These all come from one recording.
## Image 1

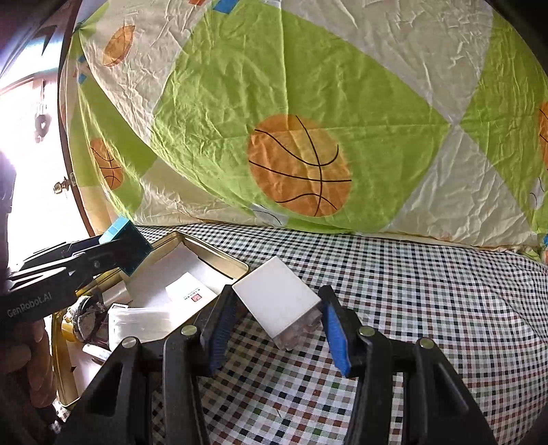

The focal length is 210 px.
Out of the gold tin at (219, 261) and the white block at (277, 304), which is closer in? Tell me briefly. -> Should be the white block.
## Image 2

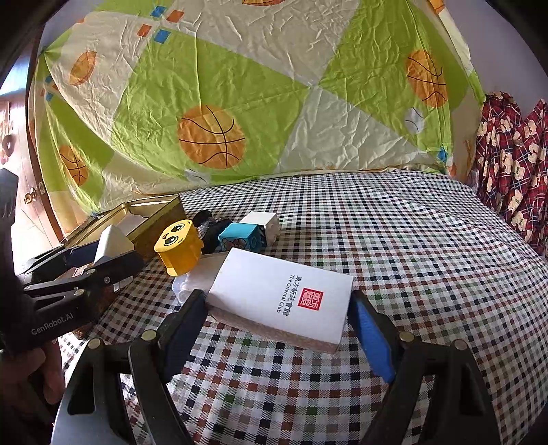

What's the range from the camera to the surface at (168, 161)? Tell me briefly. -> 451 mm or so.
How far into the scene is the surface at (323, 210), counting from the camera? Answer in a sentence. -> Its depth is about 321 mm.
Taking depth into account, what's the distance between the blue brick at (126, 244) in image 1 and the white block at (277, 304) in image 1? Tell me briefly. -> 110 mm or so.
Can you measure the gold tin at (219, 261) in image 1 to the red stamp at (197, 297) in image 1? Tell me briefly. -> About 80 mm.
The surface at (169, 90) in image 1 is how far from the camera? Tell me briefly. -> Maybe 272 mm.
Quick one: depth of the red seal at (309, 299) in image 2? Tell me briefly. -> Close to 102 mm.
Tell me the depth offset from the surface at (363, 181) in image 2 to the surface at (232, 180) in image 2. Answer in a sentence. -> It's 85 mm farther away.
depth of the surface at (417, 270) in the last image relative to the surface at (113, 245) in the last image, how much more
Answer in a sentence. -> I'd say 46 mm.
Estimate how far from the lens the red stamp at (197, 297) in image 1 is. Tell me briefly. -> Estimated at 224 mm.
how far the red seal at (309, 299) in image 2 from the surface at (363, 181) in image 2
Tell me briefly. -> Roughly 377 mm in a straight line.
